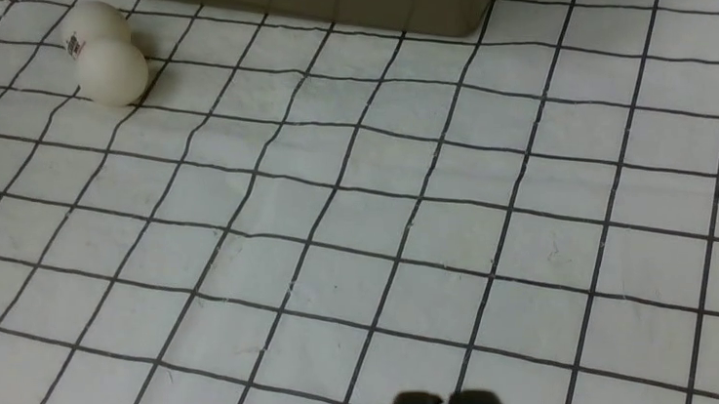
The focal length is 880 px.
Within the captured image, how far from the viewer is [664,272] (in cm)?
40.2

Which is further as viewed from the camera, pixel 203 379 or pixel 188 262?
pixel 188 262

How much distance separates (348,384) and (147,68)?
248mm

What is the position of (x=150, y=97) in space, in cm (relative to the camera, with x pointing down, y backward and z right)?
(-6.3, -55.0, -12.6)

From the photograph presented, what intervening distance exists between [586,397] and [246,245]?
19.0 centimetres

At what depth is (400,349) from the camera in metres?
0.405

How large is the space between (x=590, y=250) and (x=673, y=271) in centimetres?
3.9

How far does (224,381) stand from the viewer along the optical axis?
41.4 cm

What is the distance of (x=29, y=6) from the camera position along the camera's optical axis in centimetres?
63.4

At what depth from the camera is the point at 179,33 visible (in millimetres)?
583

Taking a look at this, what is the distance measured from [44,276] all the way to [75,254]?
0.063 ft

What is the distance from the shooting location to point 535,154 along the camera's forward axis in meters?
0.462

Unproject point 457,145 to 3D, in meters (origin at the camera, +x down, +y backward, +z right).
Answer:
(-0.030, -0.477, 0.053)

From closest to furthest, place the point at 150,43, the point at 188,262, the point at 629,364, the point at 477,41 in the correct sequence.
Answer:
the point at 629,364
the point at 188,262
the point at 477,41
the point at 150,43

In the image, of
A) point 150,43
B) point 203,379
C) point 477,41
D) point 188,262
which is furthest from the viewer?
point 150,43

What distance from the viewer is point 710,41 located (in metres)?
0.489

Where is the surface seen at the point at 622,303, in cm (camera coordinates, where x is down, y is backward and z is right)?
(4.6, -39.7, 12.0)

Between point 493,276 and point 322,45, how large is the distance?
20.5 centimetres

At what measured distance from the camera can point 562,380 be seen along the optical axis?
37.9 centimetres

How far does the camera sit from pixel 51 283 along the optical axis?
0.472 meters

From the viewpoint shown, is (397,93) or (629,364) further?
(397,93)

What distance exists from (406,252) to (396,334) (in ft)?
0.153

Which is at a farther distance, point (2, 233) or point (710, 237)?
point (2, 233)
